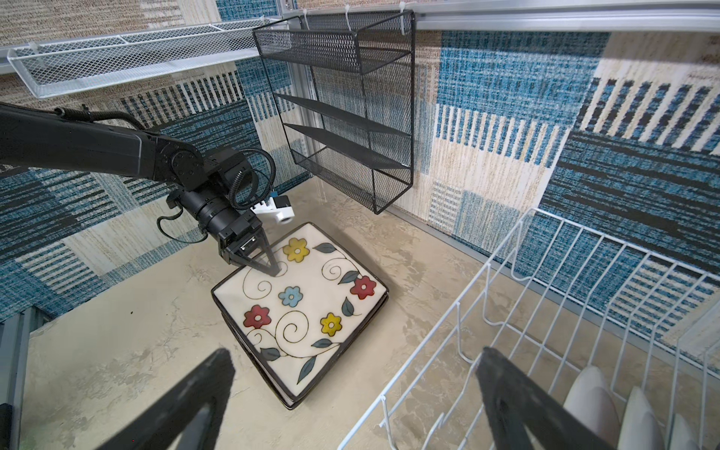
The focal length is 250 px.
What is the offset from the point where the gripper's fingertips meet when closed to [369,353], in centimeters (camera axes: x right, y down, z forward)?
(2.2, 14.5, 31.3)

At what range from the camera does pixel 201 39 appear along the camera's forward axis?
1.752ft

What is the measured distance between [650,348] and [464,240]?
1.002 ft

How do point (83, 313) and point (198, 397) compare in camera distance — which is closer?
point (198, 397)

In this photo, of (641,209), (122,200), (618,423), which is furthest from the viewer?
(122,200)

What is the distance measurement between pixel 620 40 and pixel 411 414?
19.37 inches

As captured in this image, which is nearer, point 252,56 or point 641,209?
point 641,209

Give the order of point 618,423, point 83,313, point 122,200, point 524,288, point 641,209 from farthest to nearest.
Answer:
point 122,200 → point 83,313 → point 524,288 → point 641,209 → point 618,423

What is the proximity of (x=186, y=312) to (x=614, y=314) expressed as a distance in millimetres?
759

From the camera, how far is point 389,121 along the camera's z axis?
0.583 m

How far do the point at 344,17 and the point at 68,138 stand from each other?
0.452m

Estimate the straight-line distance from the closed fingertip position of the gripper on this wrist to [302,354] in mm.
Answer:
323

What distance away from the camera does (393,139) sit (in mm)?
553

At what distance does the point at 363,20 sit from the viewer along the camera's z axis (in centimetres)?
45.7

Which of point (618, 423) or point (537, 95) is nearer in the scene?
point (618, 423)

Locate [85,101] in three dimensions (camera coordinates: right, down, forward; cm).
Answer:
(-51.3, -21.4, 47.9)

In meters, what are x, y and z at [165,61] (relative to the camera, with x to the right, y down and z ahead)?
(-0.378, -0.298, 0.502)

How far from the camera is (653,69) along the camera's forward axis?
279 mm

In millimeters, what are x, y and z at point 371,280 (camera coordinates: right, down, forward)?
(29, 98, 461)

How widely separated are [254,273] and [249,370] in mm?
163

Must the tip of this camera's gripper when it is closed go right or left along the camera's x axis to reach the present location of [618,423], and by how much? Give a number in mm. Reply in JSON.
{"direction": "right", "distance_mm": 181}

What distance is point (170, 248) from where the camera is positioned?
683 millimetres

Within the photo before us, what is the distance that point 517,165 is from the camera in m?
0.429

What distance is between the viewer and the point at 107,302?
53.1cm

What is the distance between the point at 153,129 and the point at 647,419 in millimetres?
824

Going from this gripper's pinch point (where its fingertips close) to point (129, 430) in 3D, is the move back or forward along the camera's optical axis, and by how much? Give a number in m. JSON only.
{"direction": "back", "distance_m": 0.034}

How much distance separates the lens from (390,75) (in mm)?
528
